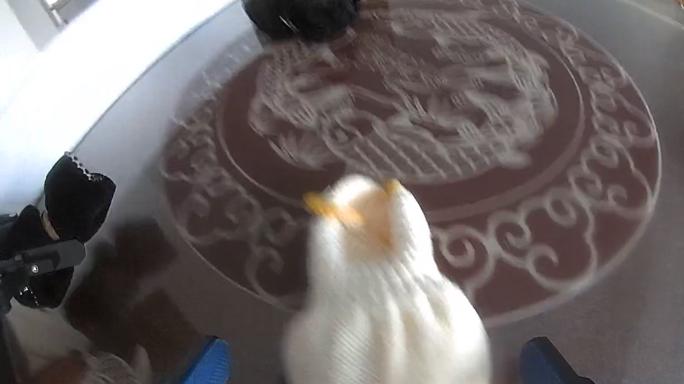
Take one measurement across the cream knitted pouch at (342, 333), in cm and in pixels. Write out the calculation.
Physical size ≈ 5.8 cm
Edges: (283, 365), (446, 278)
Size in the image = √((446 − 283)² + (365 − 278)²) = 185 px
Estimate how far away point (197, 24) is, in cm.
33.4
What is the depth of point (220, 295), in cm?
15.4
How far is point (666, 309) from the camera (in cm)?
11.4
